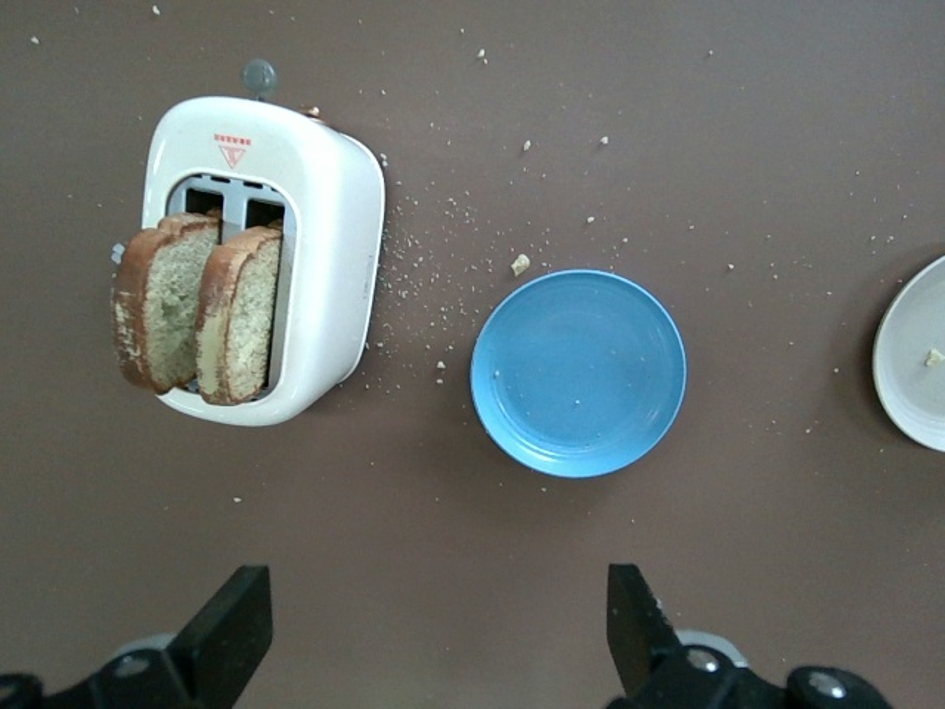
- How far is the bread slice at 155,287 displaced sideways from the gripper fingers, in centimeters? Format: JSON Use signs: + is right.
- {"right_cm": -17.4}
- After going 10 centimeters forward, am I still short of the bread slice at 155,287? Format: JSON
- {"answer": true}
